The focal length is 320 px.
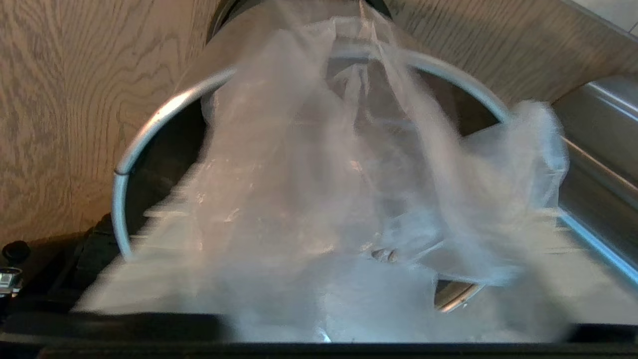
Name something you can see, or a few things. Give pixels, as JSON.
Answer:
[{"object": "trash bag", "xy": [319, 200]}]

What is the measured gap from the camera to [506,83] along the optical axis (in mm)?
429

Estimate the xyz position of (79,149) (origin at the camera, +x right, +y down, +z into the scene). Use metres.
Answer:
(-0.314, -0.045, 0.423)

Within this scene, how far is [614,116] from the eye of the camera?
40.1cm

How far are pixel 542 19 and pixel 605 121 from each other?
0.154 metres

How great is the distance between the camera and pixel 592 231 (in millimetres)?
425

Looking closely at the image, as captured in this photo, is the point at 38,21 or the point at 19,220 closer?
the point at 38,21

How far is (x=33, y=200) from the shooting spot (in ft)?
1.520

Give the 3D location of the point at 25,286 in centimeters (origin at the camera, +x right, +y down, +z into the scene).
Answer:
(-33.0, 11.6, 36.5)

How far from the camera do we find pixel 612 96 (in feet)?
1.372

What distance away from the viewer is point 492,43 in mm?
400

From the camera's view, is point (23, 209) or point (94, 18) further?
point (23, 209)

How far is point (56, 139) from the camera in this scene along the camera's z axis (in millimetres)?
413

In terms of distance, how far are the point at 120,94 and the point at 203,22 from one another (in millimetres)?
137

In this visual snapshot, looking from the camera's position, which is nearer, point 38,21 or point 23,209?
point 38,21

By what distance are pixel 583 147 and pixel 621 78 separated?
0.398ft

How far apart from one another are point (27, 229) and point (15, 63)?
0.264 meters

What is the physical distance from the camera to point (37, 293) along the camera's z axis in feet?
1.198
